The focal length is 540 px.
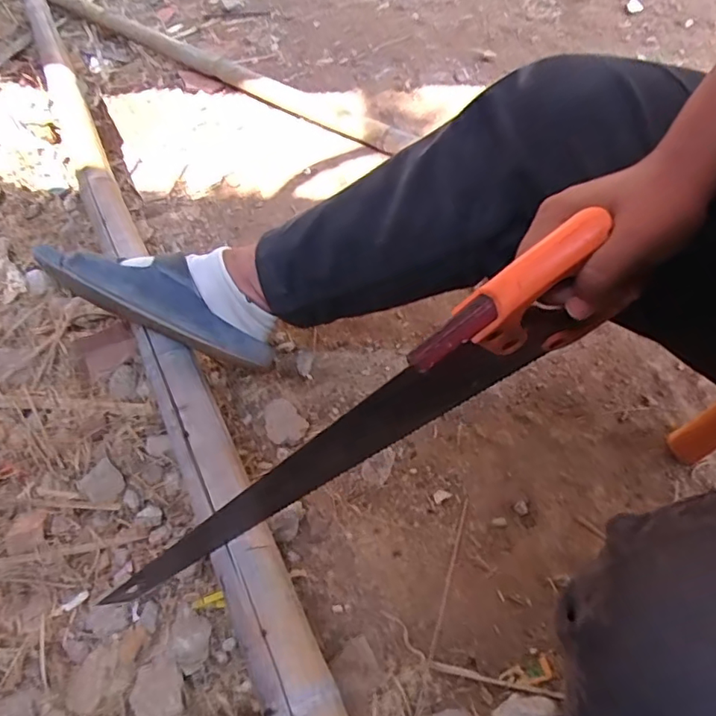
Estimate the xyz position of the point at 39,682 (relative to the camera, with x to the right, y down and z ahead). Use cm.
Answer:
(-32.1, 32.7, 54.8)

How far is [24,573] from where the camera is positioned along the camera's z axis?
61.0 cm

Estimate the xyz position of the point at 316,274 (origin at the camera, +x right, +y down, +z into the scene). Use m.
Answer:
(-0.042, -0.085, 0.548)

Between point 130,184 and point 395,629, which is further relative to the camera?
point 130,184

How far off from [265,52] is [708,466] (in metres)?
1.290

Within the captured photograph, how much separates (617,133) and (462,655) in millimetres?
492

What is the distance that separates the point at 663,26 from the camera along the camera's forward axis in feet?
4.074

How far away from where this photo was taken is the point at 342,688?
514 millimetres

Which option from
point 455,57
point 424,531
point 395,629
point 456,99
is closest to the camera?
point 395,629

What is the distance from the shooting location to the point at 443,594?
1.903ft

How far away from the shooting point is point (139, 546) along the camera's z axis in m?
0.619

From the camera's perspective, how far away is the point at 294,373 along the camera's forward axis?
2.511 ft

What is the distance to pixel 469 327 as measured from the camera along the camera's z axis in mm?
351

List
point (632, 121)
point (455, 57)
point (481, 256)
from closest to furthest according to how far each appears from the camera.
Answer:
1. point (632, 121)
2. point (481, 256)
3. point (455, 57)

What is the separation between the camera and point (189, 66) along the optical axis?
1.285 m

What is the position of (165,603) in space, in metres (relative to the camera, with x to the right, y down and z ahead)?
(-0.204, 0.260, 0.577)

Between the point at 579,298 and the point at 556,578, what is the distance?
367mm

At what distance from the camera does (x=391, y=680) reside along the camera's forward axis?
0.515 metres

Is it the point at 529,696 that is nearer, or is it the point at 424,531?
the point at 529,696

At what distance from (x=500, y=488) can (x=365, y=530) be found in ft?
0.544

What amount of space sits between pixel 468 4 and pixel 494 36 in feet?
0.709

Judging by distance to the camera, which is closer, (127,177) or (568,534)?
(568,534)

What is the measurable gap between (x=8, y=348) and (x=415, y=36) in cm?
113.5
